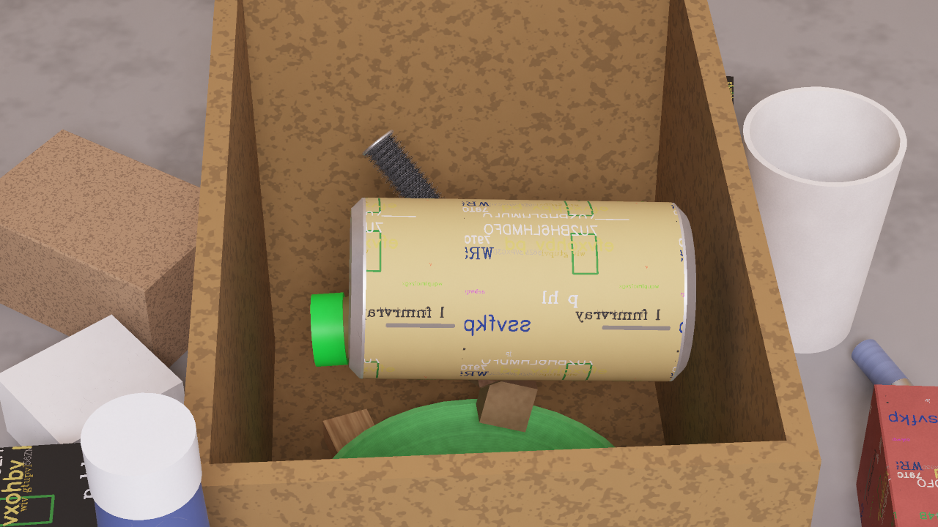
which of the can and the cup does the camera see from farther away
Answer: The cup
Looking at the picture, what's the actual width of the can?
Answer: 2.6 inches
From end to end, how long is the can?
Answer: 4.8 inches
